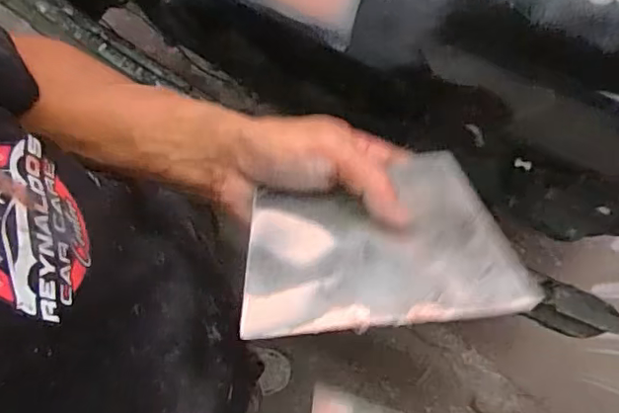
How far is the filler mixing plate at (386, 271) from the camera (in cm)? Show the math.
Endpoints: (239, 324), (544, 294)
Real span ≈ 16.1 cm
Span in pixels = √((544 − 239)² + (324 − 294)²) = 306 px
Focal length ≈ 550 px
Distance from the camera = focal length × real span / span in pixels = 550 × 16.1 / 306 = 28.9 cm
